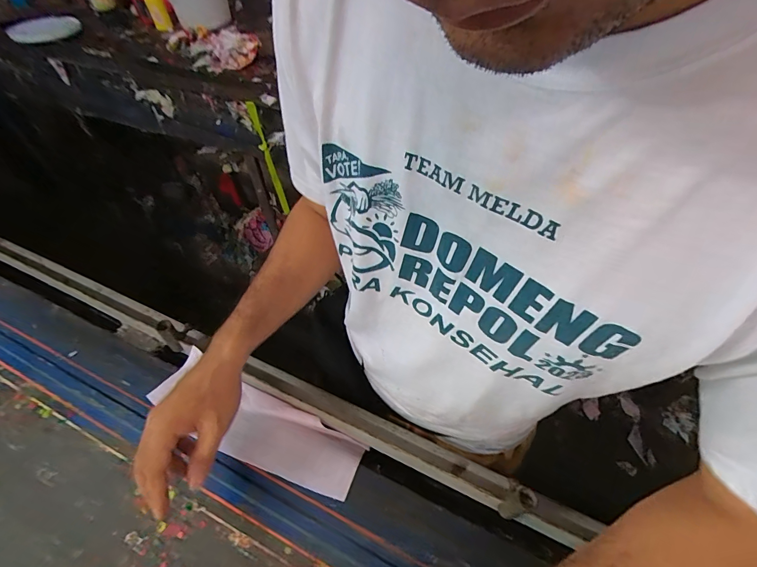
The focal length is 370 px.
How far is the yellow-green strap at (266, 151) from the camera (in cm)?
116.0
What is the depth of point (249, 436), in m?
0.487
